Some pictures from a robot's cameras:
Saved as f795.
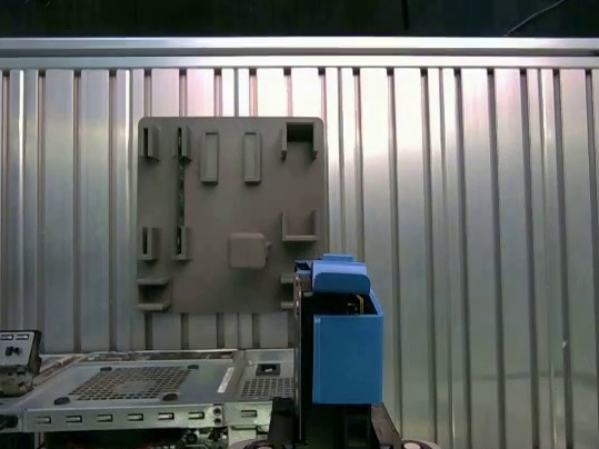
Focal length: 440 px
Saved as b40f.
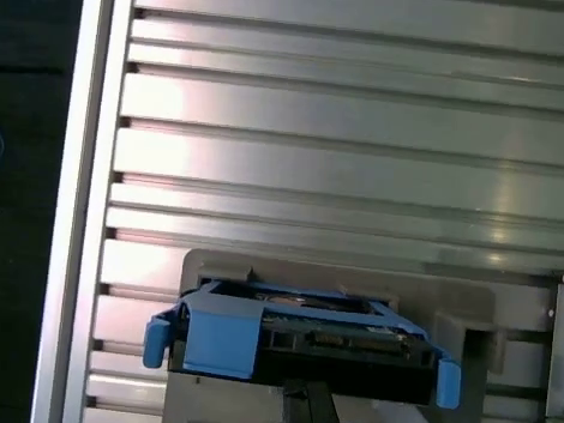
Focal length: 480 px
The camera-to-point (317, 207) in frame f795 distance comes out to 0.491 m.
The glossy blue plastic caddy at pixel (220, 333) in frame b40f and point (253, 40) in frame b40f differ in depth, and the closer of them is the glossy blue plastic caddy at pixel (220, 333) in frame b40f.
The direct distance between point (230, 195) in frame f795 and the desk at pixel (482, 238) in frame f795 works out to 0.292 m.
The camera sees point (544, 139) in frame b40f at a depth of 0.338 m.
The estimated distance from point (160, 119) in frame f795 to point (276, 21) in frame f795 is 0.992 m.
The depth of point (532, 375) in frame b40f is 0.332 m.
